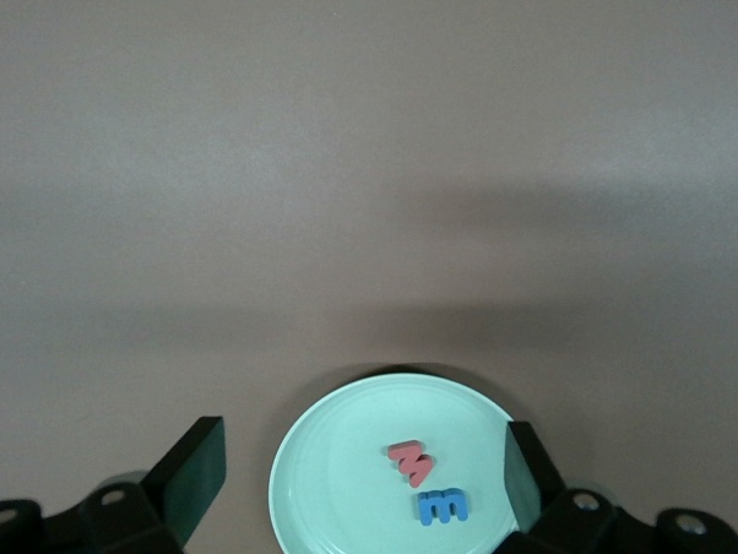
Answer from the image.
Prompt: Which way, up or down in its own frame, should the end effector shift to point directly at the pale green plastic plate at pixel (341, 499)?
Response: Down.

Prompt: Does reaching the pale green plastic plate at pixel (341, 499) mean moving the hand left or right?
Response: Left.

